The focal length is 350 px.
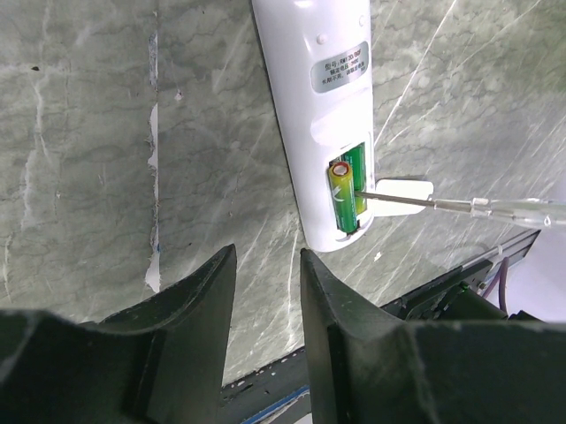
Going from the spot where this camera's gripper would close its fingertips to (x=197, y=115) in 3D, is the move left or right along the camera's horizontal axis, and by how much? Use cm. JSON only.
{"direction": "left", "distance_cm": 2.5}

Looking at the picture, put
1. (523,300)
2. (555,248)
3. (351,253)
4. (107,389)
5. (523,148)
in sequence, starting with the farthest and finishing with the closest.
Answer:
(523,300), (555,248), (523,148), (351,253), (107,389)

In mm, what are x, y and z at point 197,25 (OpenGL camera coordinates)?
(-28, 62, -112)

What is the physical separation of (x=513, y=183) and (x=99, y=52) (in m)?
0.42

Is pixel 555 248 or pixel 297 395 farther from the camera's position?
pixel 555 248

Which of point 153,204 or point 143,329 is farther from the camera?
point 153,204

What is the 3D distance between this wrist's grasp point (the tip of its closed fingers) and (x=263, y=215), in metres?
0.03

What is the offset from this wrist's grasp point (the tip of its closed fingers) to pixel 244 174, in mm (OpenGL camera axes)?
(-11, 35, -5)

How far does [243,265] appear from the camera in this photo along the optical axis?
0.18 metres

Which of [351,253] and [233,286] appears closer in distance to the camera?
[233,286]

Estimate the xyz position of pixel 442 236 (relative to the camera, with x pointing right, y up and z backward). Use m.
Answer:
(0.156, -0.021, -0.335)

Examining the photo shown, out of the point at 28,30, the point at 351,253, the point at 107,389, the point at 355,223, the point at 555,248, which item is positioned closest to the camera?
the point at 107,389

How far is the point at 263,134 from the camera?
0.15m

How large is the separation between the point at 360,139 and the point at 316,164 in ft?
0.08

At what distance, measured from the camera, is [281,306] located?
22.8 cm

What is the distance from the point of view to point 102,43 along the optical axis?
0.327ft

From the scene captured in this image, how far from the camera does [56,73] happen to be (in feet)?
0.32

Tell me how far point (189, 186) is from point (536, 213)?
14.1cm

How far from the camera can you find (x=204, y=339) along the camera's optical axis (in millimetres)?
89

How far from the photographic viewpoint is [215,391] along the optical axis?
0.10 m

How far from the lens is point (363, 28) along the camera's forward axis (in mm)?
125

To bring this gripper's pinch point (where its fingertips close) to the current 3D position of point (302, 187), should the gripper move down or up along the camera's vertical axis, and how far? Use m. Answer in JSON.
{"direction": "up", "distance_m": 0.030}

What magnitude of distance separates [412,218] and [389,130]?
0.333ft

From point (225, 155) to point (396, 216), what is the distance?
0.16 meters

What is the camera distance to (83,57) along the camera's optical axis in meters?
0.10

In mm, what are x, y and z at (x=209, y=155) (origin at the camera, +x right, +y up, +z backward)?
(-29, 24, -139)
